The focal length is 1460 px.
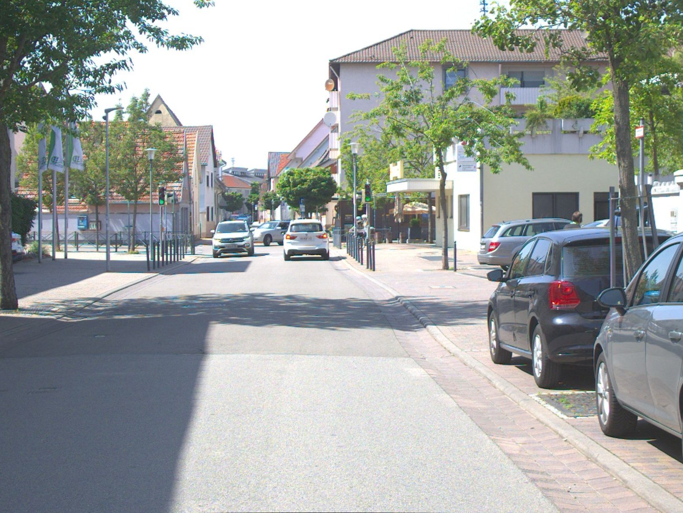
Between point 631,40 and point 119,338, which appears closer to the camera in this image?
point 631,40

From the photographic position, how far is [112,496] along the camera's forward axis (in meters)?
8.81

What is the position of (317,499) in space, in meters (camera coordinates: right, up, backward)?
(-0.14, -1.42, -8.65)

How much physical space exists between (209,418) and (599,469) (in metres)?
3.67

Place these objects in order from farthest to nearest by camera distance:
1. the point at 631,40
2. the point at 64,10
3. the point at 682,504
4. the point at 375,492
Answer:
1. the point at 64,10
2. the point at 631,40
3. the point at 375,492
4. the point at 682,504

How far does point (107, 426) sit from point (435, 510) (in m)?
4.19

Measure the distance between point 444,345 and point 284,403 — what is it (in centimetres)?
621

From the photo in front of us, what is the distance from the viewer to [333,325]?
70.8ft

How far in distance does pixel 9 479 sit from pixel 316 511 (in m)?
2.45

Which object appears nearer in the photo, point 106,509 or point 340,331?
point 106,509

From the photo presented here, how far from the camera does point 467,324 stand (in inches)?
831

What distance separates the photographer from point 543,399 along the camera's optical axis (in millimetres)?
12926

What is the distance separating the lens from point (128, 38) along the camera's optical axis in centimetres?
2559

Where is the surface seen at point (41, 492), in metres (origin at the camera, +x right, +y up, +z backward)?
(-1.87, -1.46, -9.08)

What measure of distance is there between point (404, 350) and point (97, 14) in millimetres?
11463

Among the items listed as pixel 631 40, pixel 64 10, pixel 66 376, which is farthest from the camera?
pixel 64 10

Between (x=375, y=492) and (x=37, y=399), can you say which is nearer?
(x=375, y=492)

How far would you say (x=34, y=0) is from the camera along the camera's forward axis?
24159 millimetres

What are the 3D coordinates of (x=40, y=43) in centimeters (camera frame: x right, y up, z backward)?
(-530, 372, -2568)

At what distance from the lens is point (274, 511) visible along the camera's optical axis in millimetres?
8362

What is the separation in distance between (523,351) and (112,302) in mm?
13875

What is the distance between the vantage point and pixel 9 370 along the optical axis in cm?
1660

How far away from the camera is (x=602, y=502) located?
339 inches
